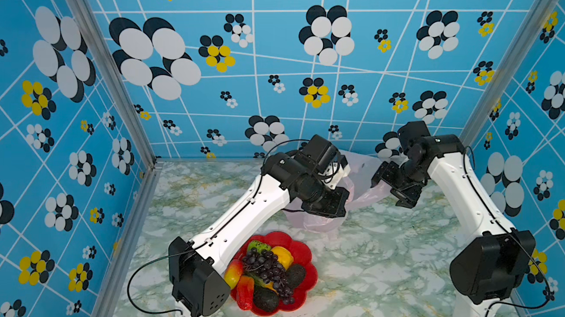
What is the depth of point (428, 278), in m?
0.93
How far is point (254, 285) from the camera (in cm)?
86.0
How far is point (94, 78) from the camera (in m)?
0.93
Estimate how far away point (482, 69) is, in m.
0.97
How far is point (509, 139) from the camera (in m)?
0.97
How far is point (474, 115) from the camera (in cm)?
109.0
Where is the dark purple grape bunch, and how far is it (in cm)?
(264, 263), 84.8 cm
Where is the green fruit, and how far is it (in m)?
(260, 246), 0.915 m
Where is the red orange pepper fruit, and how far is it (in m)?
(245, 284), 0.842 m
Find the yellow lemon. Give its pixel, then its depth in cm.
(285, 257), 89.8 cm
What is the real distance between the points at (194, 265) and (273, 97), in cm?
68.7
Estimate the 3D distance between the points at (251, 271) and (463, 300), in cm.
51.1
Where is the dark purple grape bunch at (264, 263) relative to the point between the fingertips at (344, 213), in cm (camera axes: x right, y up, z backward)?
-20.0, -13.8, -7.2
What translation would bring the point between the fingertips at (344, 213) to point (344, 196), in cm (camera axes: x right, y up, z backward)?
-1.6, 4.5, 8.9
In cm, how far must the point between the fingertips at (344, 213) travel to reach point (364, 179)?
10.9
